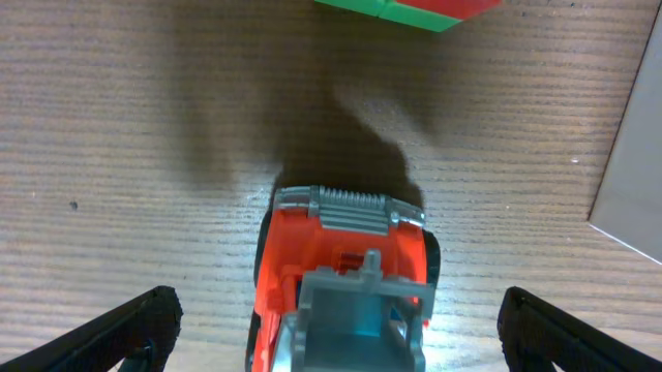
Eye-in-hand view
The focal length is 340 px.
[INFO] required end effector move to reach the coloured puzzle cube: 0.031 m to the right, 0.075 m up, 0.047 m forward
